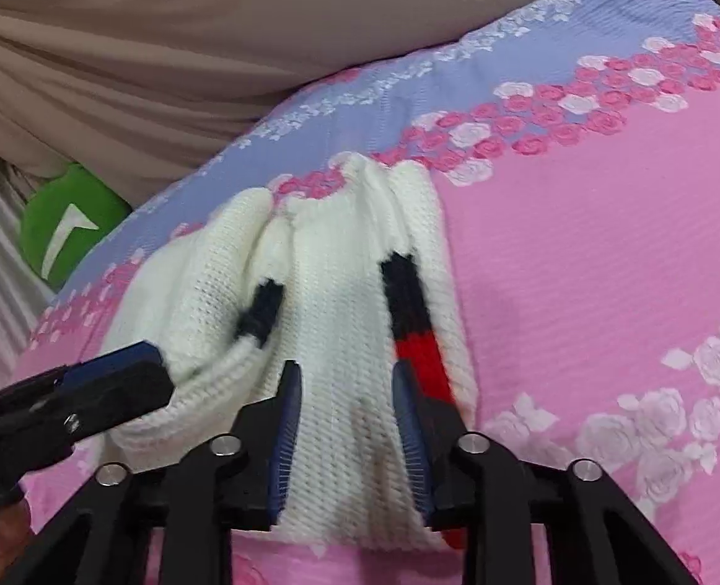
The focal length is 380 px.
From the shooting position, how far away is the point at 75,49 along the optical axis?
444 mm

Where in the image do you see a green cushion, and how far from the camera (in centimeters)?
(63,233), 74.4 centimeters

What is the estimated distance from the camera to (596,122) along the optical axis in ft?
0.81

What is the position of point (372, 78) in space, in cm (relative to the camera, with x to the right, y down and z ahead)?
(2.1, -31.1, 49.9)

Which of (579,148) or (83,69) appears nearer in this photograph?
(579,148)

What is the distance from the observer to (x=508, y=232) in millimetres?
227

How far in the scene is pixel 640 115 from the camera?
22.5 centimetres

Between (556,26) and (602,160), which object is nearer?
(602,160)

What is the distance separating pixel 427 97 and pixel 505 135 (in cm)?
14.0

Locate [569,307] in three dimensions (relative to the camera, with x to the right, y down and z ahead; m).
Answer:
(0.108, 0.008, 0.176)

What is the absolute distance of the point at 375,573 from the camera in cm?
13.7

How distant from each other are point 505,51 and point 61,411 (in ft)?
1.63

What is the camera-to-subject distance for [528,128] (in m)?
0.28

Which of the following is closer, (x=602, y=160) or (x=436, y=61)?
(x=602, y=160)

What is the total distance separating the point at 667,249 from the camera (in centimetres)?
16.1

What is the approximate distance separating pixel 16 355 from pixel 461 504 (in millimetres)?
1091

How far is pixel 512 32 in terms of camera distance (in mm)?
373

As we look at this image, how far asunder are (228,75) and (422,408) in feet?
2.09
